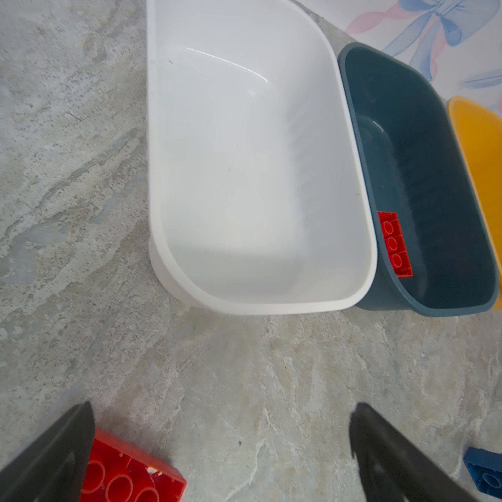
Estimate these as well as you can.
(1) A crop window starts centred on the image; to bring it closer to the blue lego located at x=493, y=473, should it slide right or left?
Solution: Right.
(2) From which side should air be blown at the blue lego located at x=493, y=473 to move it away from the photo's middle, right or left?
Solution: Left.
